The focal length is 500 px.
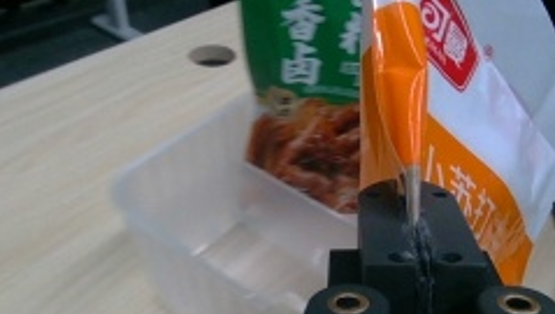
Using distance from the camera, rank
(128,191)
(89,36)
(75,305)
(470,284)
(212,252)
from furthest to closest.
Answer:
(89,36) → (212,252) → (75,305) → (128,191) → (470,284)

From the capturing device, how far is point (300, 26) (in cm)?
28.3

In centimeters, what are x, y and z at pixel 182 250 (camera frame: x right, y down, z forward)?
(-4.3, 4.3, 24.0)

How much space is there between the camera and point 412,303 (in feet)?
0.248

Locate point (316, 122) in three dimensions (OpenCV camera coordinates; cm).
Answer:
(2.6, -2.2, 31.8)

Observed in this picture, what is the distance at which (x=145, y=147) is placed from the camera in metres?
0.438

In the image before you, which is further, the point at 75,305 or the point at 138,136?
the point at 138,136

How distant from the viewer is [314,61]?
0.293 m

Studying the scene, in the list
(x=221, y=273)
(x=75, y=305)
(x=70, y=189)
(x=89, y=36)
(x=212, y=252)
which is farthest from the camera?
(x=89, y=36)

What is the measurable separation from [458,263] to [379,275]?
0.041 feet

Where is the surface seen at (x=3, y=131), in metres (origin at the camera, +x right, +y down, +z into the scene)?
(-0.221, -0.020, 0.451)

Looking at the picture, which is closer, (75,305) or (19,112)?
(75,305)

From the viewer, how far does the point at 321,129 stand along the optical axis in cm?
32.0

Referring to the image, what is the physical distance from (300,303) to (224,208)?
0.285 ft

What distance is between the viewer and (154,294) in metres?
0.324

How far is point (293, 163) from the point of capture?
337 mm

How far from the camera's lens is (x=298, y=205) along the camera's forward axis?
1.015 ft

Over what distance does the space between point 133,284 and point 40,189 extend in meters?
0.120

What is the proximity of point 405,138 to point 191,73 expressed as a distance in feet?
1.502

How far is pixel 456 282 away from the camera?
2.95 inches

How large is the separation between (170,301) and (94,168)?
160 mm

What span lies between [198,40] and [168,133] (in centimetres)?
17.2

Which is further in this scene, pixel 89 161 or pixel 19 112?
pixel 19 112
